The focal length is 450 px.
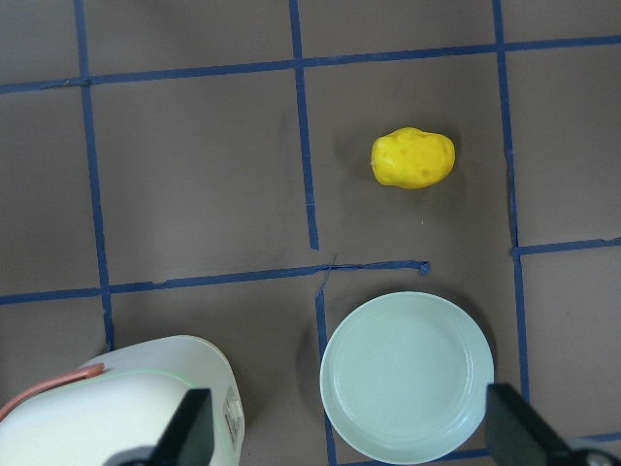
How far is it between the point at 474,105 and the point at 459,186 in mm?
96

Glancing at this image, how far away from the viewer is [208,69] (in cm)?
51.0

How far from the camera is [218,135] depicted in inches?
20.20

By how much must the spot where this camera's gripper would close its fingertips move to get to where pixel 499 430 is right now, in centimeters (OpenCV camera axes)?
(4.5, 0.1, -2.3)

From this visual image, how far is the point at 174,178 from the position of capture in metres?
0.513

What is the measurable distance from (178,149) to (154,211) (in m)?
0.076

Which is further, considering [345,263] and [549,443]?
[345,263]

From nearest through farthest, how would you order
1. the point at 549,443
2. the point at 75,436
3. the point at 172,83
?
the point at 549,443
the point at 75,436
the point at 172,83

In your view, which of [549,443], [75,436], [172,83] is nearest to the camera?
[549,443]

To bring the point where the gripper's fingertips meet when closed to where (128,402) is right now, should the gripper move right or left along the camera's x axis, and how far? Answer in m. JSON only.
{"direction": "left", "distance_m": 0.155}

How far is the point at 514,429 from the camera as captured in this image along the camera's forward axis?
0.125 m

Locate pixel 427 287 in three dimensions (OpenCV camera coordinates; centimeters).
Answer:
(13.1, 6.8, 52.9)

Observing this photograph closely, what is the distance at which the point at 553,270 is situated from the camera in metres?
0.533

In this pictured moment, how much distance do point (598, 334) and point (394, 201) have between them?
0.971ft

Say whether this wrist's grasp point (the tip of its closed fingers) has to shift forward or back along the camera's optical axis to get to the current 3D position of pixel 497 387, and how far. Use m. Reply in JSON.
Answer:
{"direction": "back", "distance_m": 0.019}

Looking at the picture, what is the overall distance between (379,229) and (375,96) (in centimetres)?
15.4

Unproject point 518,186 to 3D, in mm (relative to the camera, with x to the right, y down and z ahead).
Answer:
(238, -51, 528)

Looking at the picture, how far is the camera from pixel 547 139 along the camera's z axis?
0.527m

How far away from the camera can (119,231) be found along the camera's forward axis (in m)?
0.514

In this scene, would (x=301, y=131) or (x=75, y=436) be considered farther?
(x=301, y=131)

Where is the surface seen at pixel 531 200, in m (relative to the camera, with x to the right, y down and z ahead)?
(0.254, -0.035, 0.529)

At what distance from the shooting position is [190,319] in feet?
1.708

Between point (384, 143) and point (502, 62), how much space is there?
18.4cm

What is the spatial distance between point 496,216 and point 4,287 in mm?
576

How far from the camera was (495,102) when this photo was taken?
20.59 inches

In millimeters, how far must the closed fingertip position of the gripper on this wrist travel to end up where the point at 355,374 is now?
376
